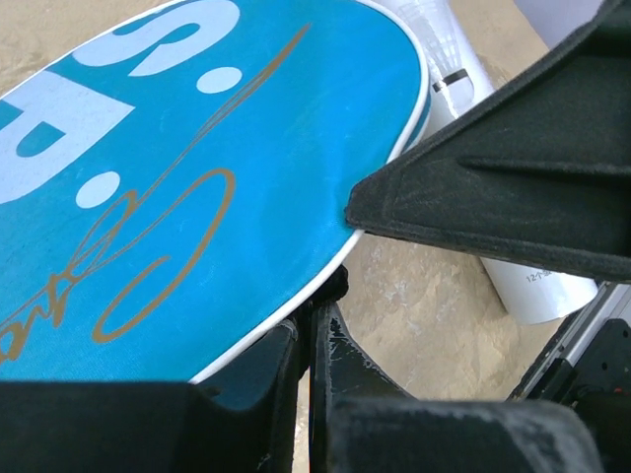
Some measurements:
farther from camera (the surface at x=390, y=270 vs the surface at x=9, y=251) - The surface at x=390, y=270.
the surface at x=552, y=27 depth value - 41.7 cm.
sensor-to-surface at x=50, y=270 distance - 15.9 cm.
3D distance between the surface at x=552, y=27 and the surface at x=412, y=235 - 42.4 cm.
the surface at x=437, y=26 z-depth - 29.6 cm.
